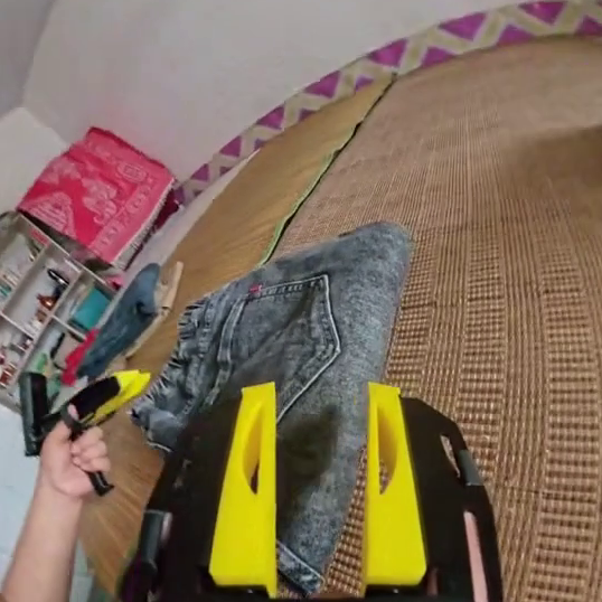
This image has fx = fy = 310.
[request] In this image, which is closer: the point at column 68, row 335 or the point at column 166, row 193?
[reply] the point at column 68, row 335
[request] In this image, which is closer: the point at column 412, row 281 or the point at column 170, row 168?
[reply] the point at column 412, row 281
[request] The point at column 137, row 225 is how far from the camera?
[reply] approximately 9.9 feet
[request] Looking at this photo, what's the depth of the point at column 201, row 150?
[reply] approximately 9.9 feet
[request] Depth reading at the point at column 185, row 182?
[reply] approximately 11.1 feet
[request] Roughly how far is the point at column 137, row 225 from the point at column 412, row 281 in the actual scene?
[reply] approximately 10.8 feet
